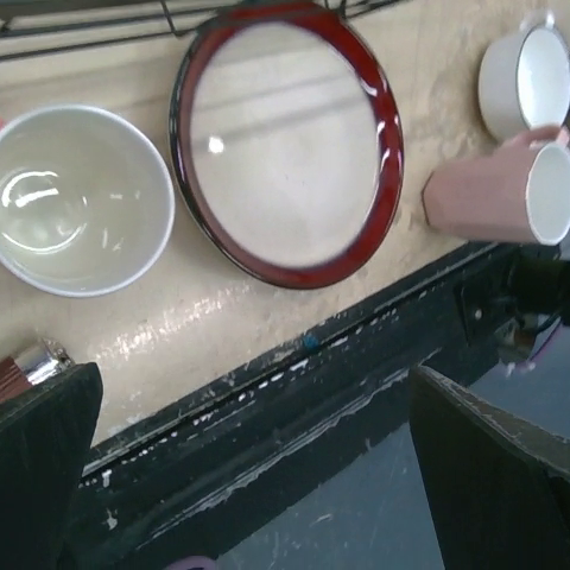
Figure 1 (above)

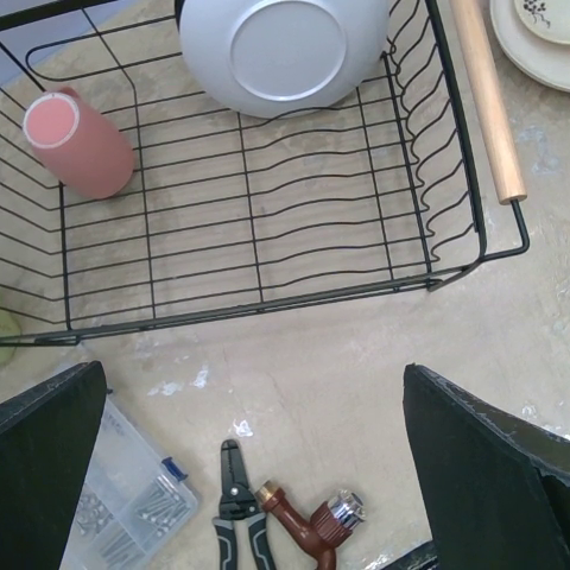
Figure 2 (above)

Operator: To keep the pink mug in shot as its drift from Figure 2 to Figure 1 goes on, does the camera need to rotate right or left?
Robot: right
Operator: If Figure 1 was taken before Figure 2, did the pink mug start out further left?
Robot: no
